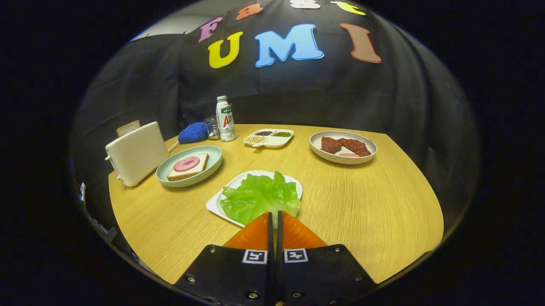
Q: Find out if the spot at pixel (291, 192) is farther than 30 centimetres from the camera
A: No
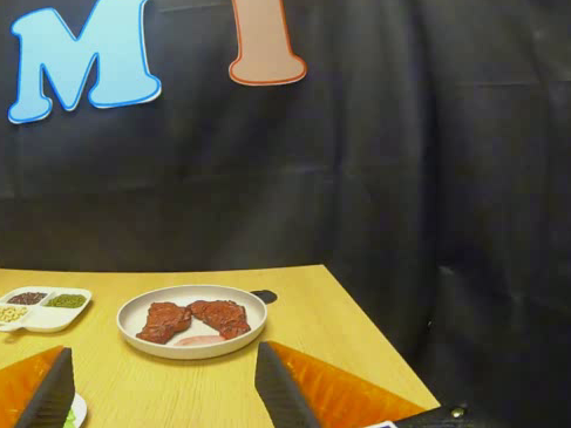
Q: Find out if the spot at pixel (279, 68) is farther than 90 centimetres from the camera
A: No
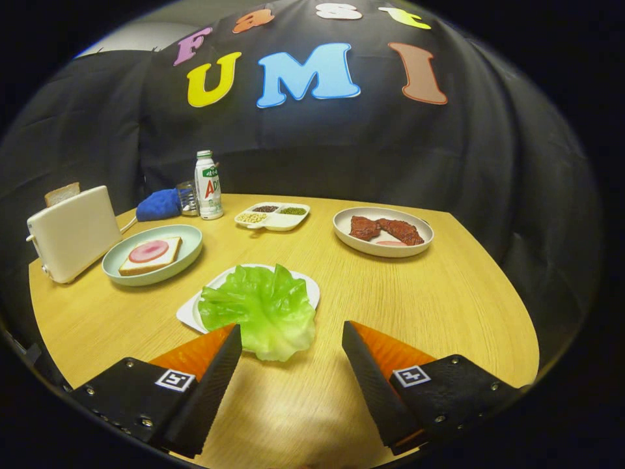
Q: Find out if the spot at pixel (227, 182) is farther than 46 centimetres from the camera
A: Yes
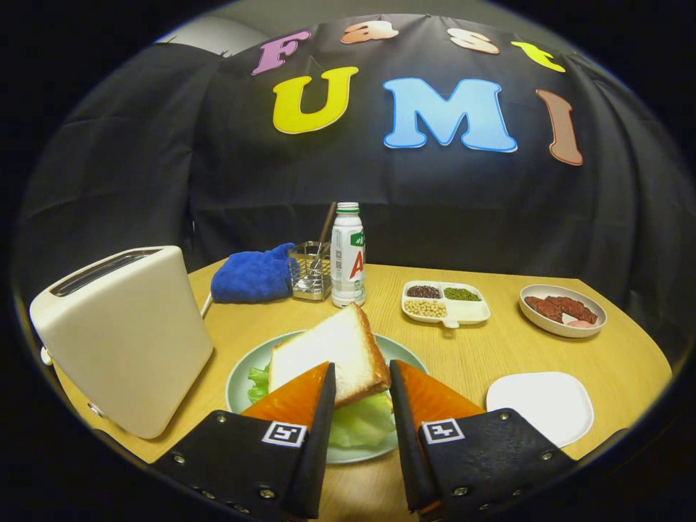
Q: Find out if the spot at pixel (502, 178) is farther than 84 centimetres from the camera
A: No
